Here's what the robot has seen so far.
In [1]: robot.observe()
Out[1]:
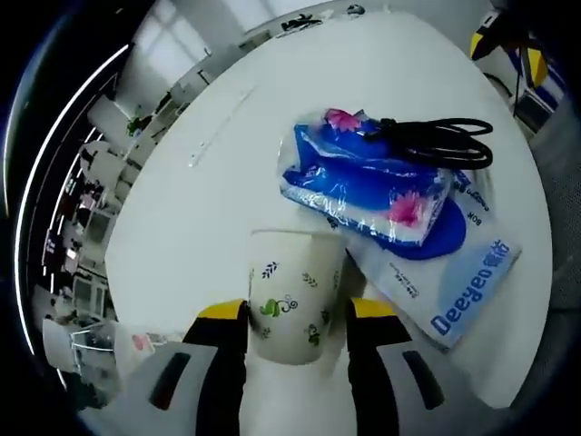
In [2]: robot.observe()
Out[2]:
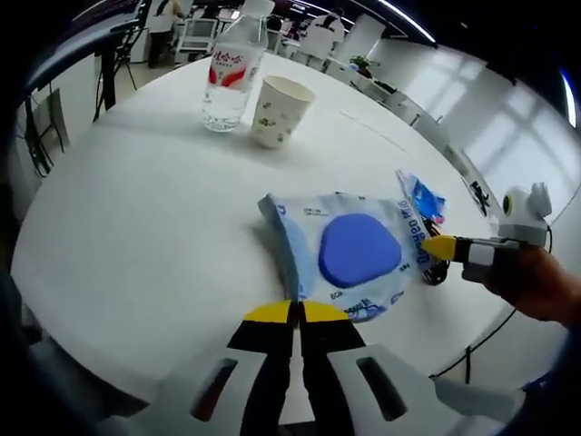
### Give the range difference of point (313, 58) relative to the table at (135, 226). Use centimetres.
186.9 centimetres

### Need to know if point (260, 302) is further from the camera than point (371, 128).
no

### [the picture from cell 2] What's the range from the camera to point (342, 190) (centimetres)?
24.9 centimetres

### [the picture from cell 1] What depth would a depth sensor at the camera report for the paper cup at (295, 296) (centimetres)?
9.3 centimetres

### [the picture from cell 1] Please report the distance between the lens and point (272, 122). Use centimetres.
29.0 centimetres

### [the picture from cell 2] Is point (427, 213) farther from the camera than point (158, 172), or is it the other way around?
point (427, 213)

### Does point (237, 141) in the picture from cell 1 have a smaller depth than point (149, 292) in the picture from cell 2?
no

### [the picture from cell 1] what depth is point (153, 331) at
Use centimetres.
20.8 centimetres

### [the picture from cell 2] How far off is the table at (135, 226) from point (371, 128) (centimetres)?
57.2 centimetres

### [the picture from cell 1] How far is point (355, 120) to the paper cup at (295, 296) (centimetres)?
17.4 centimetres

